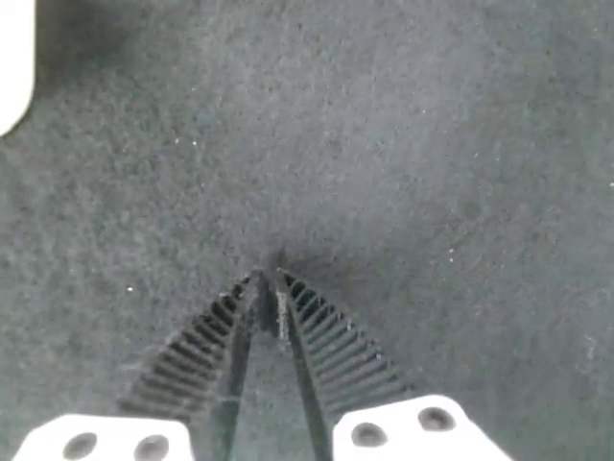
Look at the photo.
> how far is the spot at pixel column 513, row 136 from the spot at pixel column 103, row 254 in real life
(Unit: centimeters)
12.1 cm
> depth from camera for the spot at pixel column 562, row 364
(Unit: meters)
0.136 m
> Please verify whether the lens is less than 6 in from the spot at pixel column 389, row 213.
yes
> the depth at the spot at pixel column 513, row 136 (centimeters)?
12.8 cm
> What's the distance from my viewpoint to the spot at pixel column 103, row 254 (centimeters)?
12.0 cm
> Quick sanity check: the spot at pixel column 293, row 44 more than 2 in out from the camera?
yes
